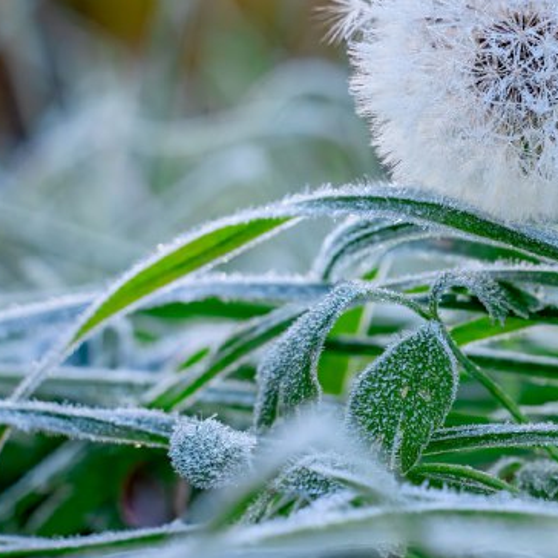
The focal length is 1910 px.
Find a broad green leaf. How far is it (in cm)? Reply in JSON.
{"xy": [405, 396], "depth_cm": 20.5}
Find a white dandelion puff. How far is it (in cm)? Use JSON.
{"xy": [523, 60], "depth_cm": 20.7}
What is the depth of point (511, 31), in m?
0.208
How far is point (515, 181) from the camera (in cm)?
20.2
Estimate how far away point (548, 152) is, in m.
0.200
